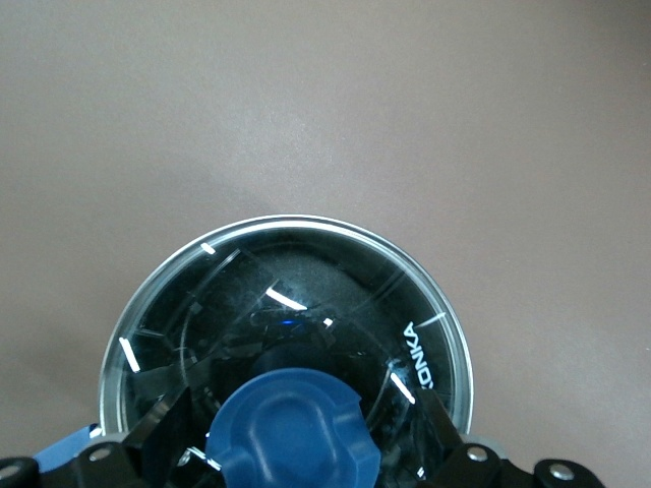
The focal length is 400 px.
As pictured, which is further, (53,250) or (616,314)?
(616,314)

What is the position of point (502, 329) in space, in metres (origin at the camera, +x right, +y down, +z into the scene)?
(0.125, 0.058, 0.281)

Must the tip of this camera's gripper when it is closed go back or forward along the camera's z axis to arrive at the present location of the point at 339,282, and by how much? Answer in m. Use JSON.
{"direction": "forward", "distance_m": 0.033}

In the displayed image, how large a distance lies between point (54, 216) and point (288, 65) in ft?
0.598

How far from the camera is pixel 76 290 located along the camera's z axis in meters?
0.254

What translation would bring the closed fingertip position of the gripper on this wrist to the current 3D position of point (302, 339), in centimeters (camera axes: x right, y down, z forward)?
(-0.2, -1.8, 2.7)

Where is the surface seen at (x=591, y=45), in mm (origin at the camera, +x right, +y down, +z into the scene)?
(192, -148, 285)

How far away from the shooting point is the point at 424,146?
27.5cm

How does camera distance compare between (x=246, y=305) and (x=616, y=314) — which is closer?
(x=246, y=305)

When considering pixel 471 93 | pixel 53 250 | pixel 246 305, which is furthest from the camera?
pixel 471 93

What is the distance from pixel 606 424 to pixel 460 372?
190 mm

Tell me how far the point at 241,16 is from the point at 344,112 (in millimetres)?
93

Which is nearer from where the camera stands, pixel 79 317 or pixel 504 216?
pixel 79 317

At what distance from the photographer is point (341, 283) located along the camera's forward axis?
0.198m

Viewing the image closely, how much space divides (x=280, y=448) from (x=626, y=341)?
28.2 centimetres

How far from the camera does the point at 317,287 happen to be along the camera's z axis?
0.198 meters

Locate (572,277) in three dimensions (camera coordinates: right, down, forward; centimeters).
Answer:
(17.8, 2.1, 28.6)

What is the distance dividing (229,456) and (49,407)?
0.190 metres

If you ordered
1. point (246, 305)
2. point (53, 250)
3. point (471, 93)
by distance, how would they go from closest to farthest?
1. point (246, 305)
2. point (53, 250)
3. point (471, 93)

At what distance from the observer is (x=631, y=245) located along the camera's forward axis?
290 millimetres

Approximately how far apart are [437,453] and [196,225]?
203 millimetres

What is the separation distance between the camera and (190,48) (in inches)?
10.21

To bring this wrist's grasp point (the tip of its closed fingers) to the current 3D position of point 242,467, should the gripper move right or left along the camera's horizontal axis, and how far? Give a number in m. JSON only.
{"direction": "left", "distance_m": 0.020}

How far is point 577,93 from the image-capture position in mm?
285

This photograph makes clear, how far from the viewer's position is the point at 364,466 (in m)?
0.142

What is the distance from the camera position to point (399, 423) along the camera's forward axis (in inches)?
7.08

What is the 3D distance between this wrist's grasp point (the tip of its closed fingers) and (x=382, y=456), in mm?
47
